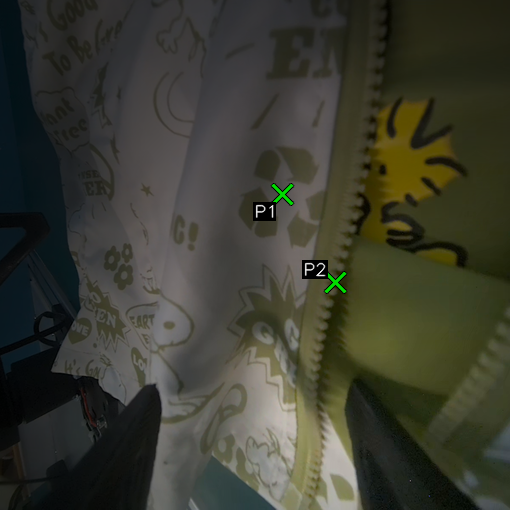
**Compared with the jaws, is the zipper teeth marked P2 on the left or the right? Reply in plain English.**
I'm going with right.

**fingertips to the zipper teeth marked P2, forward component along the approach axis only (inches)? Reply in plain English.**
The zipper teeth marked P2: 0.3in.

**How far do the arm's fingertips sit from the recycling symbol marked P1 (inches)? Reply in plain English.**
Roughly 2.5in.

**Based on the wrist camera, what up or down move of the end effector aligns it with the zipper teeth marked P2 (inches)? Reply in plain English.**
Nudge it 1.4in up.

